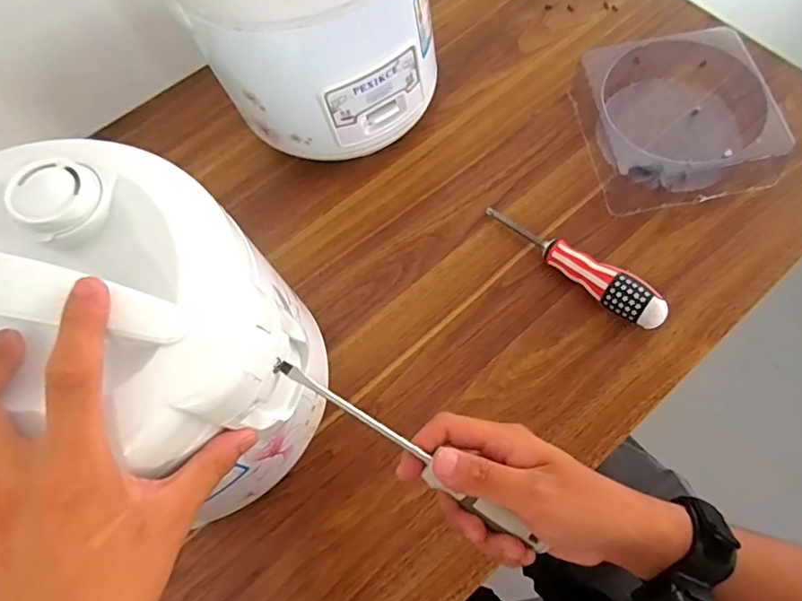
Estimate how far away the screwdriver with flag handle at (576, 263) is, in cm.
46.2
